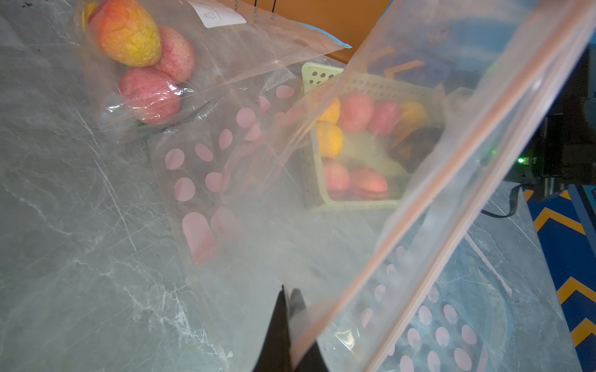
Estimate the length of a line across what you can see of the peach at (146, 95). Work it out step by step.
Real size ≈ 5.7 cm
Edge pixels: (130, 106), (171, 79)
Size in pixels = √((171 − 130)² + (106 − 79)²) = 49 px
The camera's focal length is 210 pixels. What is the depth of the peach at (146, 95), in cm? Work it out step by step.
Distance = focal length × real size / size in pixels = 210 × 5.7 / 49 = 24.4 cm
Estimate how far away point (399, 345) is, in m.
0.307
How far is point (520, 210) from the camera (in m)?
0.527
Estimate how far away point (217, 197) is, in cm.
29.1
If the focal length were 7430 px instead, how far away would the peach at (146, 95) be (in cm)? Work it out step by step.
Distance = focal length × real size / size in pixels = 7430 × 5.7 / 49 = 864.3 cm
